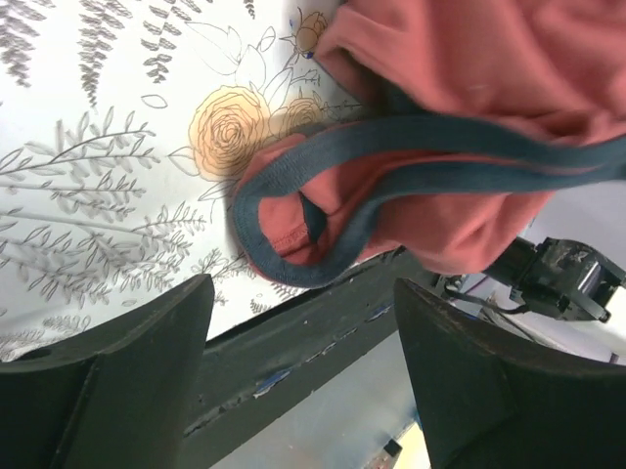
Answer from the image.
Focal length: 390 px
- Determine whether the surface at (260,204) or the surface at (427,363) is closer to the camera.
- The surface at (427,363)
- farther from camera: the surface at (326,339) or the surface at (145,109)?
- The surface at (326,339)
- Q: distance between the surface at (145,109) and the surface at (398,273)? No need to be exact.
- Approximately 30cm
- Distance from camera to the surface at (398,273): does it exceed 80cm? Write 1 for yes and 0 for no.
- 0
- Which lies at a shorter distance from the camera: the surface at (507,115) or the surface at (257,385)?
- The surface at (507,115)
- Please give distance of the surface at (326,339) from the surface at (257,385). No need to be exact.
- Approximately 7cm
